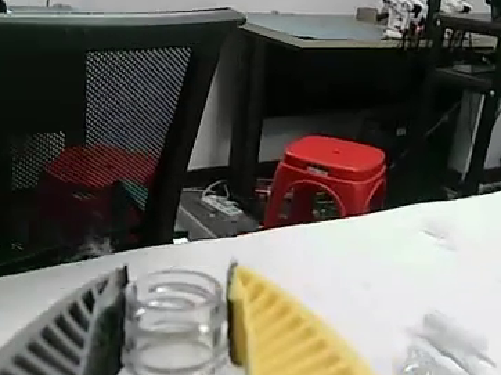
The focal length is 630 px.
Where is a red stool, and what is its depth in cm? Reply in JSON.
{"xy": [345, 169], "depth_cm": 170.0}
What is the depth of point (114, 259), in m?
0.458
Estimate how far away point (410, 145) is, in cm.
230.6
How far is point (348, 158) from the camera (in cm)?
178.2
